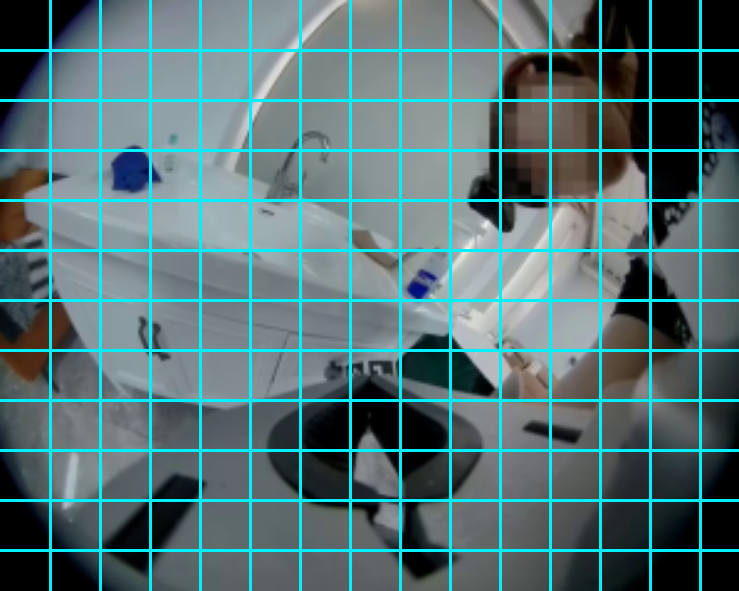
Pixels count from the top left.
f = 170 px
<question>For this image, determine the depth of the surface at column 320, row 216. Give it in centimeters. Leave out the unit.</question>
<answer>60</answer>
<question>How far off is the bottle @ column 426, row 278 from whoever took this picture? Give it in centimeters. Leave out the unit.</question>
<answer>41</answer>
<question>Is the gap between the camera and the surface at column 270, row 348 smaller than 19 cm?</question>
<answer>No</answer>
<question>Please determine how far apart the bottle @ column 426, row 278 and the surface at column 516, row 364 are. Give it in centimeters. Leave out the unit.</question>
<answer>291</answer>
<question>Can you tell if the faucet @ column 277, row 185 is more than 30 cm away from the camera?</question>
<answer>Yes</answer>
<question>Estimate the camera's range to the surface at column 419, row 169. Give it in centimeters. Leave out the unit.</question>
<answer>78</answer>
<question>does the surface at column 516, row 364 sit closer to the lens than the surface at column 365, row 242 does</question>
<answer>No</answer>
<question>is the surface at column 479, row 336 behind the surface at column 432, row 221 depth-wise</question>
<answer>Yes</answer>
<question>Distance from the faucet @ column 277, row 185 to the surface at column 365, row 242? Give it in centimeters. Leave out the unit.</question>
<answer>35</answer>
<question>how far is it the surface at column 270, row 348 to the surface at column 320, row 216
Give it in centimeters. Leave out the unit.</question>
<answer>48</answer>
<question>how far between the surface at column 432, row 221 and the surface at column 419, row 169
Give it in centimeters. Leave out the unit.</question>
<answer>33</answer>
